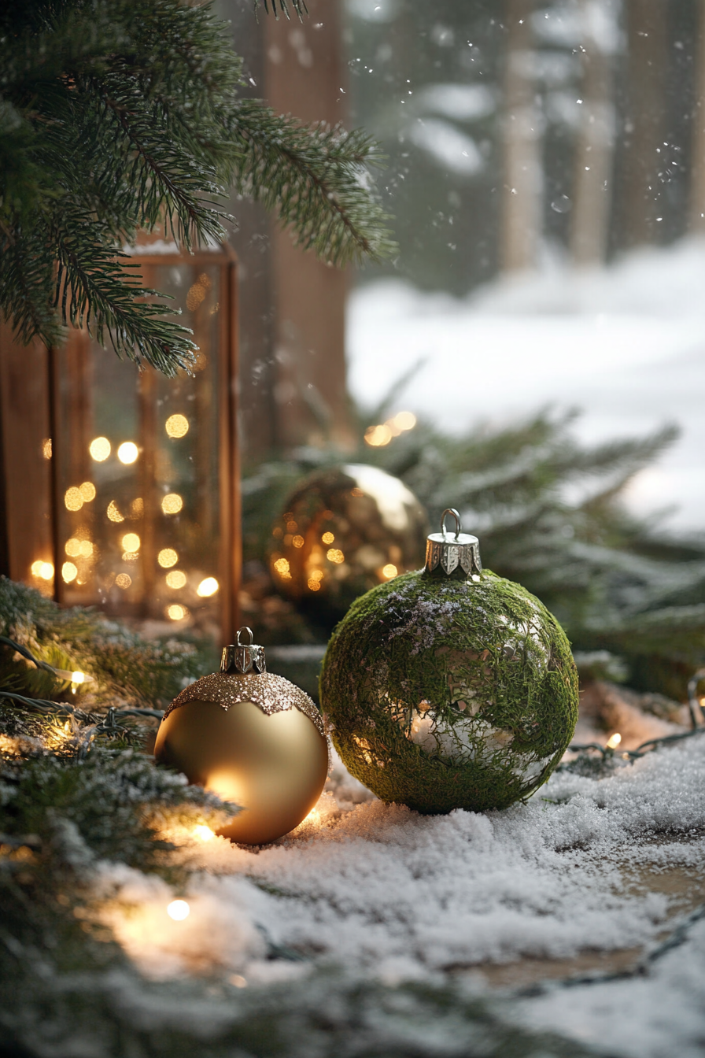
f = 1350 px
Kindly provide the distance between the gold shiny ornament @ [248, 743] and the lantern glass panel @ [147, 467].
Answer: 19.5 centimetres
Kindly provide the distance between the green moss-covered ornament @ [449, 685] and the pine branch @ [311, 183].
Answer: 22.1 centimetres
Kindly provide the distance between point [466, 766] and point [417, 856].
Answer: 4.0 centimetres
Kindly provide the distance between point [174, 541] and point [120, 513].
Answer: 3.0 centimetres
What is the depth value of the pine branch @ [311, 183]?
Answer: 57.7 centimetres
